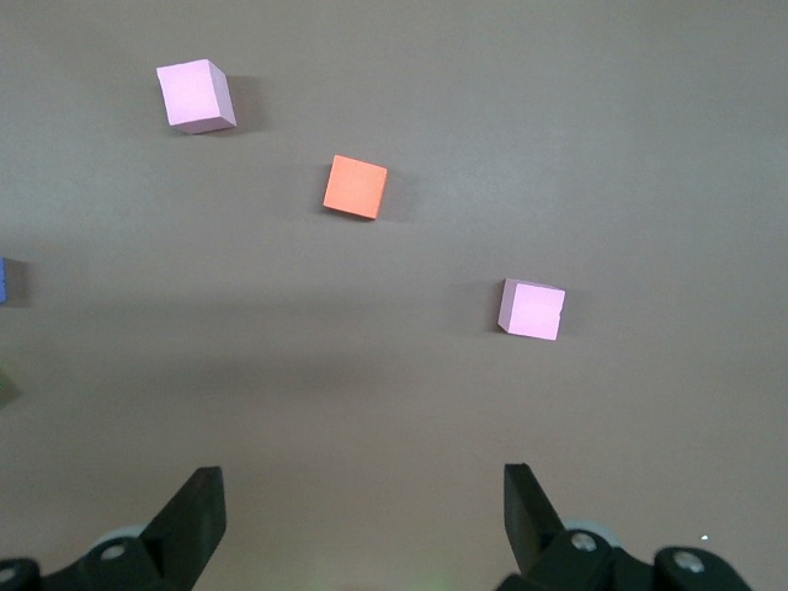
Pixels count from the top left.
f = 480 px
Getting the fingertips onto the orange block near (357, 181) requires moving 3.1 cm to the left, 14.7 cm up and 40.5 cm forward.
